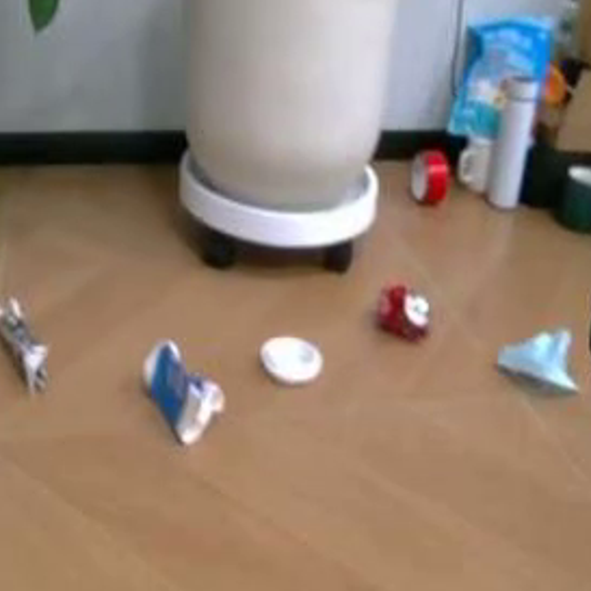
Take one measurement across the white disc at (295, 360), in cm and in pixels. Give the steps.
Real size: about 9.6 cm
Opposite edges: (260, 360), (323, 360)
Size in pixels = 323 - 260 = 63 px
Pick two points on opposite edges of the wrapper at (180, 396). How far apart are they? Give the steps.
Real size: about 12.2 cm
Opposite edges: (143, 361), (209, 424)
Size in pixels = sqrt((209 - 143)^2 + (424 - 361)^2) = 91 px
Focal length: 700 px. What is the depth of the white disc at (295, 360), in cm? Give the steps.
Distance = focal length * real size / size in pixels = 700 * 9.6 / 63 = 106.7 cm
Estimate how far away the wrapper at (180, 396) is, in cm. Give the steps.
Distance = focal length * real size / size in pixels = 700 * 12.2 / 91 = 93.8 cm
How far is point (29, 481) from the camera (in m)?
0.869
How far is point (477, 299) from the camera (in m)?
1.281
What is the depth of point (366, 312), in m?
1.221
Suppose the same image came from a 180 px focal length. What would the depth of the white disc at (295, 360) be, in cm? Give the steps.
Distance = focal length * real size / size in pixels = 180 * 9.6 / 63 = 27.4 cm
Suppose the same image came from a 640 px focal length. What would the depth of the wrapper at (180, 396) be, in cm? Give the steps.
Distance = focal length * real size / size in pixels = 640 * 12.2 / 91 = 85.8 cm
